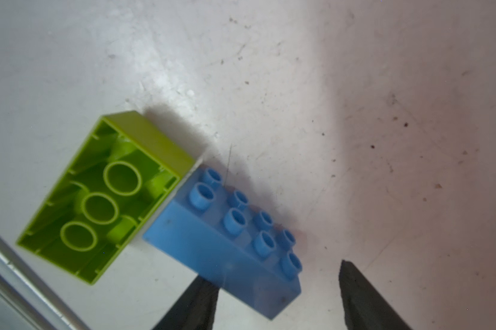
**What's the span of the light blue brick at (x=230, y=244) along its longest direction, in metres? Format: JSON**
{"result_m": 0.06}

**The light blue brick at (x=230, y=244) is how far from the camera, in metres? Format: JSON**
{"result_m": 0.08}

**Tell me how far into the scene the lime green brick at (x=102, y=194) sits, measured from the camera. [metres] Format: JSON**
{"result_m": 0.08}

